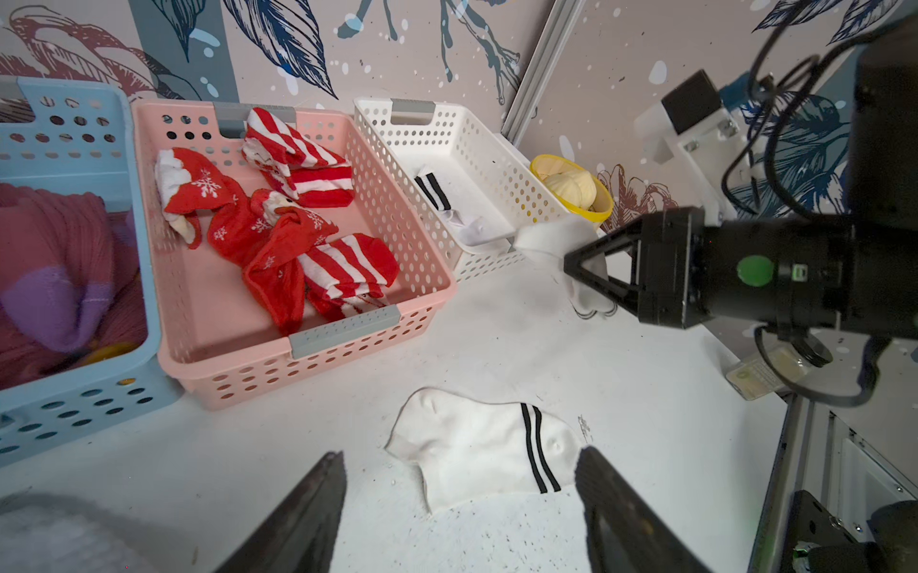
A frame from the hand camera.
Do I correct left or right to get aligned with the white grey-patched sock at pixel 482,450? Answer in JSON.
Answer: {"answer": "right"}
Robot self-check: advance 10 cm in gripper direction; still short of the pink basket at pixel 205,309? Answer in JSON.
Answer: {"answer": true}
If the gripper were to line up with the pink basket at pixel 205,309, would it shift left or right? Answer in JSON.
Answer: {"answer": "left"}
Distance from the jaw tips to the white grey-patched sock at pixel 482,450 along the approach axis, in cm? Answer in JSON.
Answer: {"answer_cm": 13.6}
